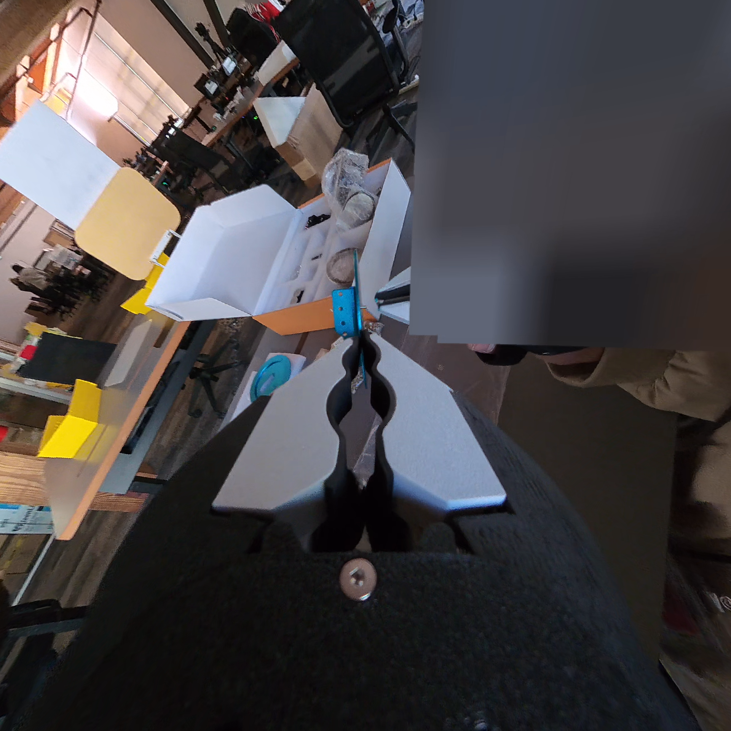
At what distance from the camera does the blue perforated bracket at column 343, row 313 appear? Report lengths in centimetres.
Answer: 15.0
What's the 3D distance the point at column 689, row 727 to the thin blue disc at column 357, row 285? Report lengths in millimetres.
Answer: 151
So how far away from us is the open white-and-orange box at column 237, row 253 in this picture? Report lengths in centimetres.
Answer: 82.3
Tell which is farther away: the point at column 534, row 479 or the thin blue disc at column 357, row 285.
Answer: thin blue disc at column 357, row 285
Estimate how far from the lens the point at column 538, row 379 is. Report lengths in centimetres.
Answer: 36.2
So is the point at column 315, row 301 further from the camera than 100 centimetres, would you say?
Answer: Nope.
